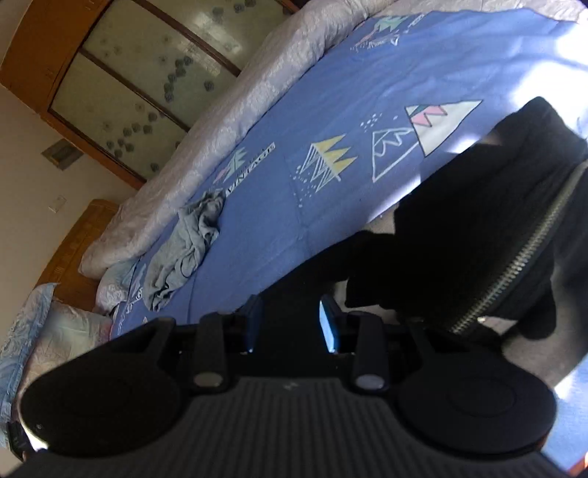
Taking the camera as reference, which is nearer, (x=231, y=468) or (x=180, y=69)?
(x=231, y=468)

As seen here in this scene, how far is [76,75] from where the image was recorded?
1.433m

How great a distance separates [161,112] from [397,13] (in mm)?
1844

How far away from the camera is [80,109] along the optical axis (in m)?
1.614

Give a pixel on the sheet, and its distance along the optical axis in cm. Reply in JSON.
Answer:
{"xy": [331, 92], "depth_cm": 50.6}

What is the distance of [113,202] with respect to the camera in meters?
1.665

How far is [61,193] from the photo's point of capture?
55.17 inches

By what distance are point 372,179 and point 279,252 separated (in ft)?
0.438

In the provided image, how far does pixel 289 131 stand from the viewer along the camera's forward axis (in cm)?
55.0

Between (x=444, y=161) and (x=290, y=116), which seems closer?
(x=444, y=161)

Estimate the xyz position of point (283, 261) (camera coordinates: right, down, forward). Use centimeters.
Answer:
(-0.8, 2.7, 31.2)

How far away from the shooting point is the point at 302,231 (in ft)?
1.039

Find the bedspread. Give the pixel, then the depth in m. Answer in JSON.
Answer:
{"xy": [228, 121], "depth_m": 0.795}

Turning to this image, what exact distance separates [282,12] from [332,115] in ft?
5.762

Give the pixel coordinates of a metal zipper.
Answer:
(522, 265)

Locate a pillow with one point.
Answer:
[44,324]

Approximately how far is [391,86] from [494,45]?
0.571 ft

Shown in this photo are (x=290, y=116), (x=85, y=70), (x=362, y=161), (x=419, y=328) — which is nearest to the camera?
(x=419, y=328)

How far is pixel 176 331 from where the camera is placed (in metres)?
0.081

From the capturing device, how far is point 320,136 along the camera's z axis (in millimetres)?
431

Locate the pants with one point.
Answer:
(459, 228)

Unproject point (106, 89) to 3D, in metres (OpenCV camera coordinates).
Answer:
(-1.424, -1.137, 1.584)

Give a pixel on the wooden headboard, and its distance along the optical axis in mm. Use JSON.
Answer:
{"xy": [74, 250], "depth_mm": 1212}
